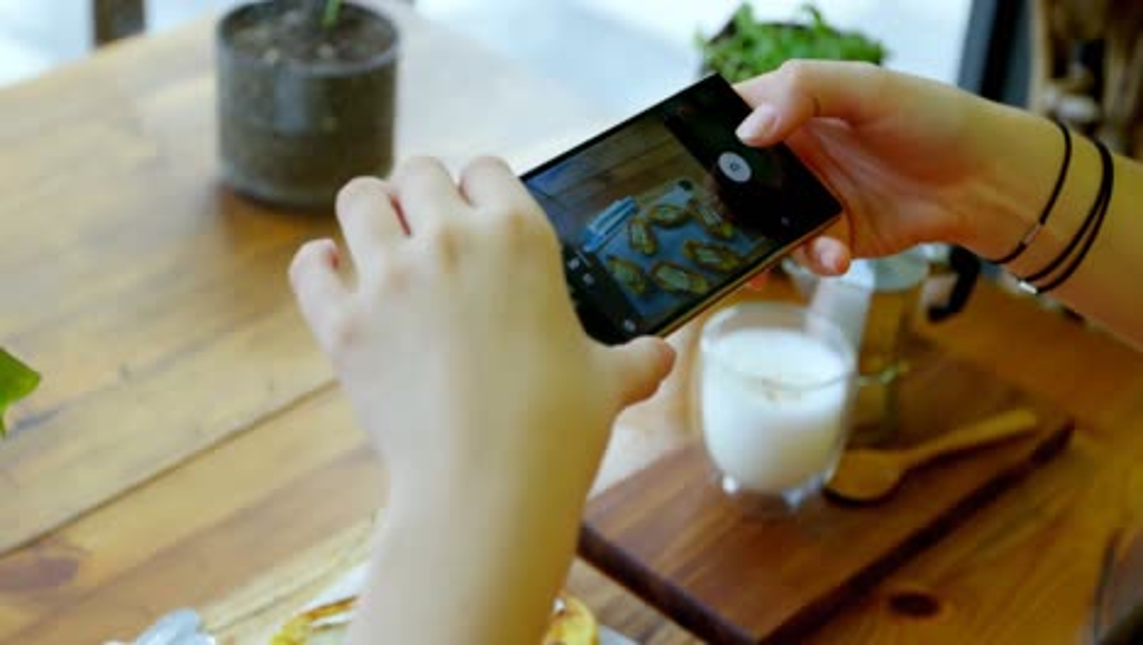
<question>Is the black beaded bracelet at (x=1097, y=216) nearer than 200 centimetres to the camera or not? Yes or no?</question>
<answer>Yes</answer>
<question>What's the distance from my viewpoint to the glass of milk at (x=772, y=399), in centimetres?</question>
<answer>It's about 124.2 centimetres away.</answer>
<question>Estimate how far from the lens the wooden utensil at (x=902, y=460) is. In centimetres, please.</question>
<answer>About 129.7 centimetres from the camera.</answer>
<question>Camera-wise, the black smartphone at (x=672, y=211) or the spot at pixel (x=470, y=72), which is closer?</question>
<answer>the black smartphone at (x=672, y=211)</answer>
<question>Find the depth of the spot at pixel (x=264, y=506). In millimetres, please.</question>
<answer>It's roughly 1249 millimetres from the lens.</answer>
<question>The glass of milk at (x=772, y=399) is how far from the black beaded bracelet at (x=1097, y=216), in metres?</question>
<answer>The distance is about 0.175 metres.</answer>
